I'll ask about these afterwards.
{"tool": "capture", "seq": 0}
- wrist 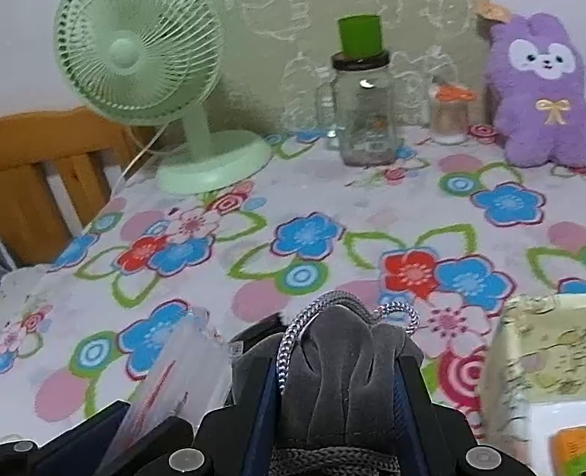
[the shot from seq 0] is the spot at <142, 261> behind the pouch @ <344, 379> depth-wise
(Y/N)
Y.
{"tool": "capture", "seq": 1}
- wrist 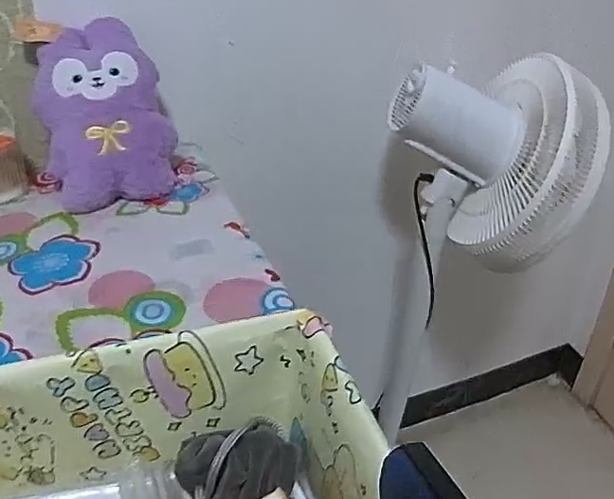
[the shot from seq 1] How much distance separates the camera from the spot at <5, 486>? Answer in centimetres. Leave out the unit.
24.9
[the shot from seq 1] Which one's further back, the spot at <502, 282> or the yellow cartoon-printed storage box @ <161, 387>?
spot at <502, 282>
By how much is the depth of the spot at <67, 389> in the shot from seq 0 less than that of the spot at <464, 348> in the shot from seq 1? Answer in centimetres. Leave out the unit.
84.4
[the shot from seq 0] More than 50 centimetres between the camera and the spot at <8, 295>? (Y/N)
Y.
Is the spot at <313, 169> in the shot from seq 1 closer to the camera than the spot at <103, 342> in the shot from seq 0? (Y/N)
N.
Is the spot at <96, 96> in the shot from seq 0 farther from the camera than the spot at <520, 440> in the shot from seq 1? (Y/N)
N.
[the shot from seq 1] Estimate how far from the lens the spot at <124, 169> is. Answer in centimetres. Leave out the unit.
56.1
